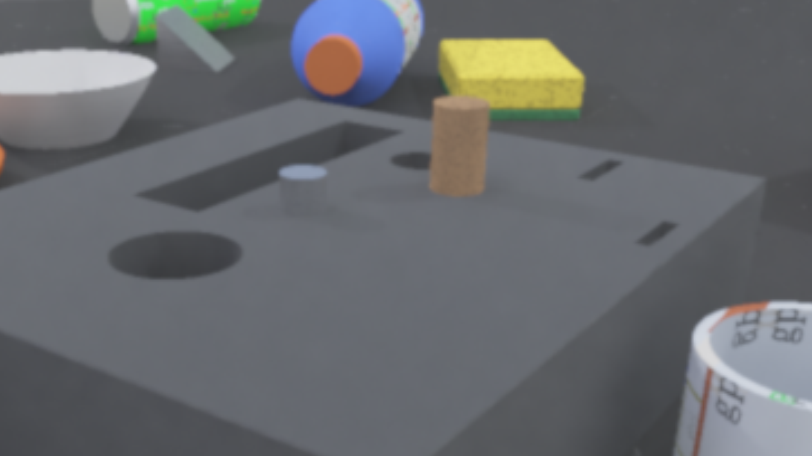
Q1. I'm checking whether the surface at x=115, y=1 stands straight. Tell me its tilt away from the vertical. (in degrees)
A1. 1°

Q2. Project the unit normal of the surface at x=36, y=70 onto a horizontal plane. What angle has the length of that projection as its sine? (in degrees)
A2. 58°

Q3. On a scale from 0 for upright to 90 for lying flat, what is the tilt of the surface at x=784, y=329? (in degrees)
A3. 0°

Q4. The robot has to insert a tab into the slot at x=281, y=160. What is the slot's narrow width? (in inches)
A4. 1.0 inches

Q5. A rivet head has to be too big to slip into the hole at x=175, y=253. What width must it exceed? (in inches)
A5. 1.4 inches

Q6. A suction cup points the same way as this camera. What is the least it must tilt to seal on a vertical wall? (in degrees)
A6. 20°

